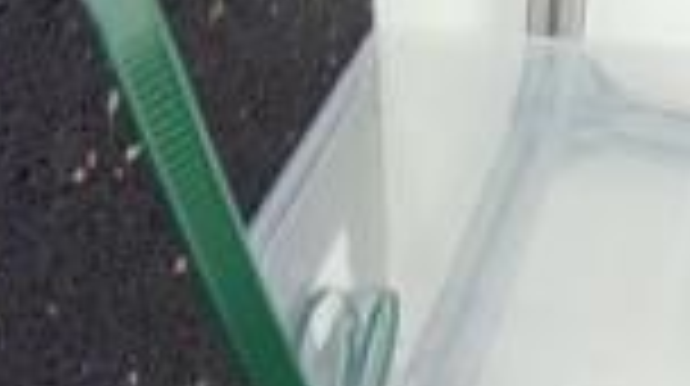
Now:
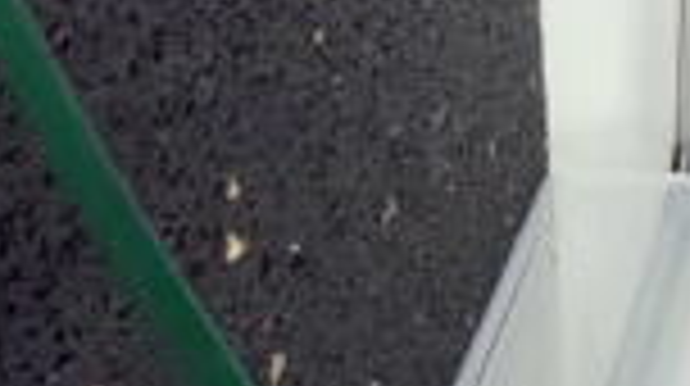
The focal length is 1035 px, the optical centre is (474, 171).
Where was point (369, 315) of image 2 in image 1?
[196, 91]
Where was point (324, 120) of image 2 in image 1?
out of view
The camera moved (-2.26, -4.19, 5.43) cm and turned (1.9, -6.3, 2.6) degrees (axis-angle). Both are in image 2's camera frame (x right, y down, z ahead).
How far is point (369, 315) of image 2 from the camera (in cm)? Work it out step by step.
Same point in image 1: (196, 91)
Lens distortion: too large to triangulate
Depth: about 22.9 cm
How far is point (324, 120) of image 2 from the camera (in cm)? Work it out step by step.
Same point in image 1: out of view, so can't triangulate
Depth: about 19.4 cm
